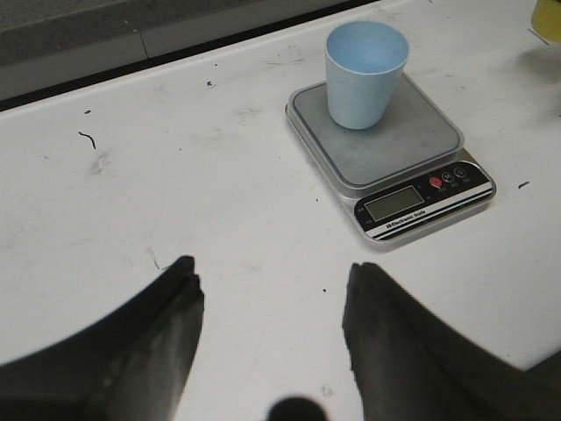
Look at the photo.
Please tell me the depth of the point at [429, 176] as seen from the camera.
It's about 42.7 centimetres away.

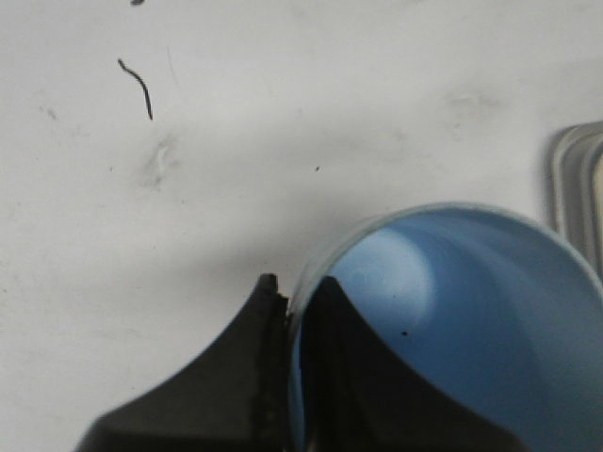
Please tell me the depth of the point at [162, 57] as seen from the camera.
It's about 24.8 centimetres away.

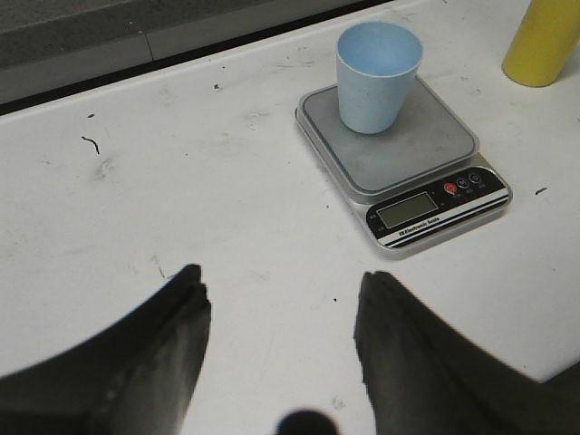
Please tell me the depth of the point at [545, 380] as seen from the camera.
It's about 34.5 centimetres away.

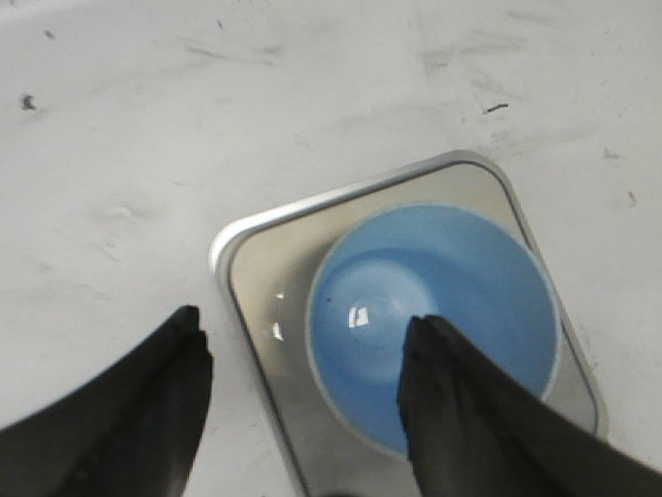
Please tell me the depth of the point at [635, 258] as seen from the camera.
It's about 31.4 centimetres away.

